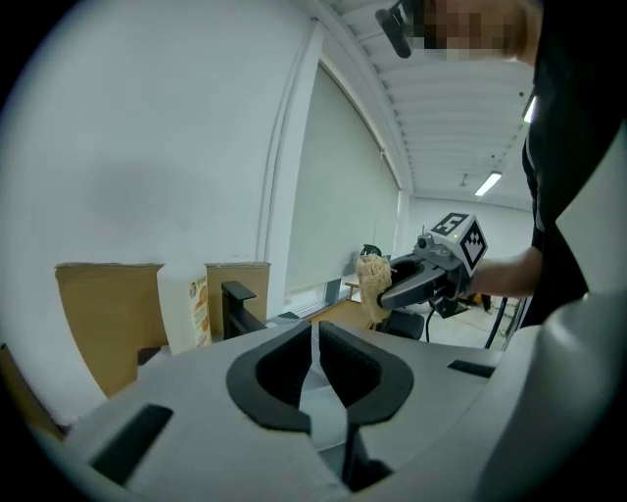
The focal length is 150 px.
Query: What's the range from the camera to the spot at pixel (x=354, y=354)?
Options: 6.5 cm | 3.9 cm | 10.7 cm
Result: 6.5 cm
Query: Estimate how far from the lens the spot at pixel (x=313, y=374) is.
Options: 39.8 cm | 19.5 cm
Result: 39.8 cm
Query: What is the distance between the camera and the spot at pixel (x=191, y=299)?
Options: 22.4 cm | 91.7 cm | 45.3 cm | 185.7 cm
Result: 22.4 cm
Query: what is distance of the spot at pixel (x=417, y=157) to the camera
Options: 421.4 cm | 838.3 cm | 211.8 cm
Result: 211.8 cm
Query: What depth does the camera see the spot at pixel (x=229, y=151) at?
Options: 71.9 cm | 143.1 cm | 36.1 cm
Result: 36.1 cm
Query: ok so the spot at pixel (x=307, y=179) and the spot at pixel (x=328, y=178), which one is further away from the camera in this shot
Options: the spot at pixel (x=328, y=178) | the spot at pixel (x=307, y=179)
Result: the spot at pixel (x=328, y=178)
